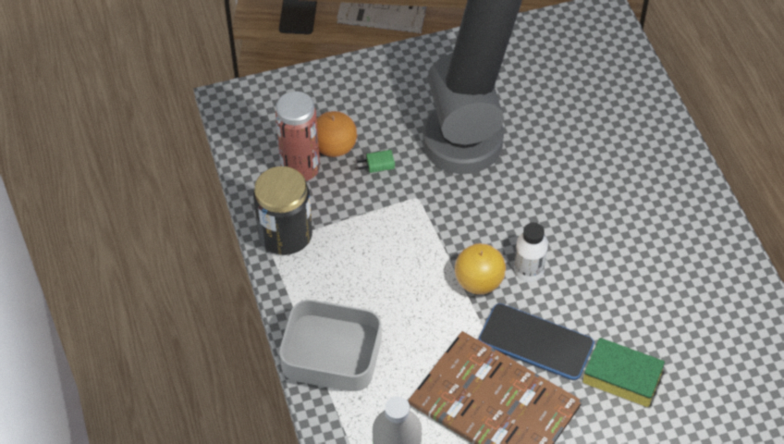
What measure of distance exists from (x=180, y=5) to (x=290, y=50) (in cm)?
42.6

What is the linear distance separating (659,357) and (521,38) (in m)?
0.627

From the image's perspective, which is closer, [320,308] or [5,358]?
[5,358]

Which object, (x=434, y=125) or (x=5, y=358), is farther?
(x=434, y=125)

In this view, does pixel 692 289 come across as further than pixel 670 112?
No

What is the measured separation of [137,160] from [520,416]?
5.161 ft

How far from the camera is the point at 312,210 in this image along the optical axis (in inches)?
87.42

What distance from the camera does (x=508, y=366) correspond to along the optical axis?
6.718ft

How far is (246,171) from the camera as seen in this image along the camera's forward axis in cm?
226.4

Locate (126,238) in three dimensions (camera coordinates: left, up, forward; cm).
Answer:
(57.8, -3.5, 320.0)

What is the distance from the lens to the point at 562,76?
2375 millimetres

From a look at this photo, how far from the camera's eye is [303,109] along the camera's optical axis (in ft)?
7.012

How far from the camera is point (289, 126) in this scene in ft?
7.025

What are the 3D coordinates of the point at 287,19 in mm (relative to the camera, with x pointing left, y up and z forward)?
(226, 438, 3192)

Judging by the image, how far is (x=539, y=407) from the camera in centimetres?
201.0

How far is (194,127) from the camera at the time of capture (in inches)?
133.09

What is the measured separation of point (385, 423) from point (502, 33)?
1.910 feet
